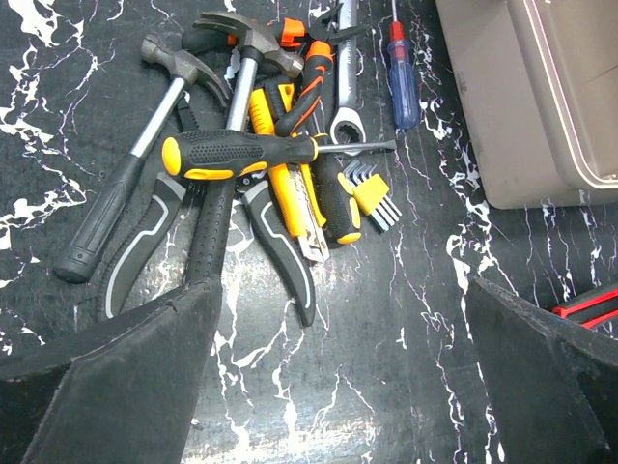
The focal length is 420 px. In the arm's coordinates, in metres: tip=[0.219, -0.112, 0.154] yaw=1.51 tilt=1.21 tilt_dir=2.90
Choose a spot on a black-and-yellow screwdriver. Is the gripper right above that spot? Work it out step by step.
Black-and-yellow screwdriver: at (221, 154)
Where the gripper would land: (247, 319)
Offset right in the picture ≈ -0.034 m
Offset up in the picture ≈ 0.086 m
Picture right, in the arm's axes = (cos(yaw), sin(yaw)) = (cos(1.51), sin(1.51)) = (0.061, 0.998)
Picture up, in the arm's axes = (-sin(yaw), cos(yaw)) = (-0.998, 0.061)
Move = offset right × picture right + offset up × picture up = -0.034 × (0.061, 0.998) + 0.086 × (-0.998, 0.061) = (-0.088, -0.029) m
Target = tip + move = (0.219, -0.112) + (-0.088, -0.029) = (0.131, -0.141) m
Distance to move = √((-0.088)² + (-0.029)²) = 0.093 m
Lined up (within 0.02 m)? 0.093 ≥ 0.02, so no
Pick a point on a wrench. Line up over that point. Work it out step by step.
Wrench: at (346, 118)
Where the gripper would land: (247, 319)
Offset right in the picture ≈ 0.064 m
Offset up in the picture ≈ 0.161 m
Picture right, in the arm's axes = (cos(yaw), sin(yaw)) = (cos(1.51), sin(1.51)) = (0.061, 0.998)
Picture up, in the arm's axes = (-sin(yaw), cos(yaw)) = (-0.998, 0.061)
Move = offset right × picture right + offset up × picture up = 0.064 × (0.061, 0.998) + 0.161 × (-0.998, 0.061) = (-0.157, 0.074) m
Target = tip + move = (0.219, -0.112) + (-0.157, 0.074) = (0.062, -0.038) m
Distance to move = √((-0.157)² + 0.074²) = 0.174 m
Already lined up (within 0.02 m)? 0.174 ≥ 0.02, so no
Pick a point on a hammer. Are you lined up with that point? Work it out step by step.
Hammer: at (81, 255)
Where the gripper would land: (247, 319)
Offset right in the picture ≈ -0.098 m
Offset up in the picture ≈ 0.029 m
Picture right, in the arm's axes = (cos(yaw), sin(yaw)) = (cos(1.51), sin(1.51)) = (0.061, 0.998)
Picture up, in the arm's axes = (-sin(yaw), cos(yaw)) = (-0.998, 0.061)
Move = offset right × picture right + offset up × picture up = -0.098 × (0.061, 0.998) + 0.029 × (-0.998, 0.061) = (-0.035, -0.096) m
Target = tip + move = (0.219, -0.112) + (-0.035, -0.096) = (0.184, -0.208) m
Distance to move = √((-0.035)² + (-0.096)²) = 0.102 m
Lined up (within 0.02 m)? 0.102 ≥ 0.02, so no
